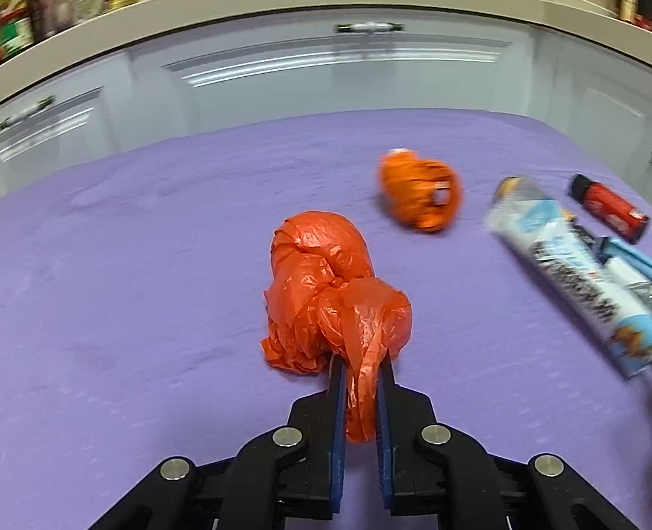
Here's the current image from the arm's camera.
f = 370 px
what depth is the orange plastic bag at pixel x=331, y=297 at
(Unit: centimetres) Answer in a sentence. -> The orange plastic bag at pixel x=331, y=297 lies at roughly 12.5 cm from the camera.
In terms of distance to the camera, which is greater: the point at x=394, y=25 or the purple table at pixel x=88, y=291? Answer in a sentence. -> Between the purple table at pixel x=88, y=291 and the point at x=394, y=25, the one that lies farther from the camera is the point at x=394, y=25.
what is distance of the point at x=528, y=132 to the camera
(Unit: centimetres) Answer in a sentence. -> From where the picture was taken, the point at x=528, y=132 is about 33.8 cm away.
Identify the one closer to the camera: the point at x=115, y=115 or the point at x=293, y=455. Answer in a sentence. -> In the comparison between the point at x=115, y=115 and the point at x=293, y=455, the closer to the camera is the point at x=293, y=455.
Using depth, how far is the purple table at pixel x=88, y=291 from the orange plastic bag at pixel x=331, y=297? (Unit: centimetres) Answer in a sentence. -> The distance from the purple table at pixel x=88, y=291 to the orange plastic bag at pixel x=331, y=297 is 17.2 cm.
Please determine how far apart the point at x=478, y=269 and the point at x=293, y=455 are. (Unit: centimetres) Answer in a sentence. -> The actual distance between the point at x=478, y=269 and the point at x=293, y=455 is close to 15.7 cm.
Next: the point at x=573, y=166 or the point at x=510, y=269, which is closer to the camera? Answer in a sentence. -> Of the point at x=573, y=166 and the point at x=510, y=269, nearest the camera position is the point at x=510, y=269.
What's the z-distance of the point at x=478, y=269 from the camera? (Unit: centimetres) Answer in a sentence. -> The distance from the camera to the point at x=478, y=269 is 19.2 cm.
